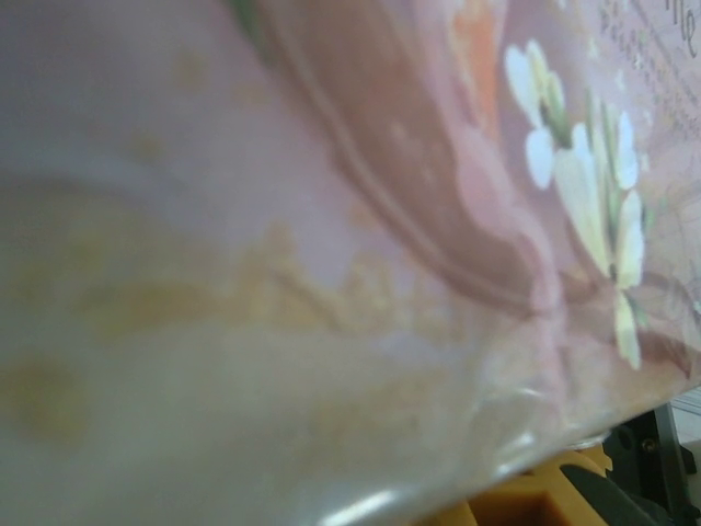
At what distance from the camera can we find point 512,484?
0.058 m
